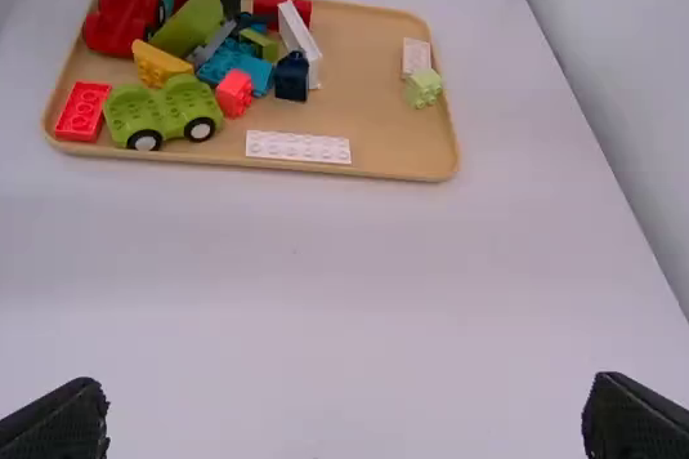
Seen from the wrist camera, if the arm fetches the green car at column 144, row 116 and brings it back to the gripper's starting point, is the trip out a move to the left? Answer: yes
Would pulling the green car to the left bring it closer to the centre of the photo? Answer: no
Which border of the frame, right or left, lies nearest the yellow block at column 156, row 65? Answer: left
